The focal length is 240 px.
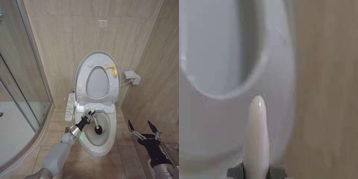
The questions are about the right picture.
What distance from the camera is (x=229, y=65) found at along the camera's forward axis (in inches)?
16.69

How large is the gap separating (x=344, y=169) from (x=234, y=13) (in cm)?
44.0

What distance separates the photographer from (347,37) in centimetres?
74.4

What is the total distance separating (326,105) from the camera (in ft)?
2.405

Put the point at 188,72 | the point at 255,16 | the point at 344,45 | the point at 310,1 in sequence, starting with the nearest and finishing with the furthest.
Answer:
the point at 188,72 < the point at 255,16 < the point at 344,45 < the point at 310,1

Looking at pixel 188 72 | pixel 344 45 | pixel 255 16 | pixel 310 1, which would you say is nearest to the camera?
pixel 188 72

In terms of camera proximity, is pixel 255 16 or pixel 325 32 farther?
pixel 325 32

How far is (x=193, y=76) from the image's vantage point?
366mm

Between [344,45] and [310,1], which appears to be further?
[310,1]

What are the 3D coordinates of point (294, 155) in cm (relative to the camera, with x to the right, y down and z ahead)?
(7.8, 15.5, 75.5)

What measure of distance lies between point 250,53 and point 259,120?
0.241m

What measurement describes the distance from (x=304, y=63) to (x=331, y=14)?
14.3 centimetres

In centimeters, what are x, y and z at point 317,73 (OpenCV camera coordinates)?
(14.9, -3.6, 77.1)

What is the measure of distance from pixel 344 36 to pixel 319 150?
10.47 inches

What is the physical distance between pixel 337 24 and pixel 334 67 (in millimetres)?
104

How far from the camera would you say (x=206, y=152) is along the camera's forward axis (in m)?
0.324

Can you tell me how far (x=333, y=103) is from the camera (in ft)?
2.367

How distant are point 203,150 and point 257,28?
18.1cm

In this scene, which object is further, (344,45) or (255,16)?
(344,45)

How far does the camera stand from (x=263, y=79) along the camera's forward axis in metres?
0.383

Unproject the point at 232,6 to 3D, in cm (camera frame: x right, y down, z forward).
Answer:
(-6.7, -11.3, 43.7)

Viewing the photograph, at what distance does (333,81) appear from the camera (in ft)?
2.420

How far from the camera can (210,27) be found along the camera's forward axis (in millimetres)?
399
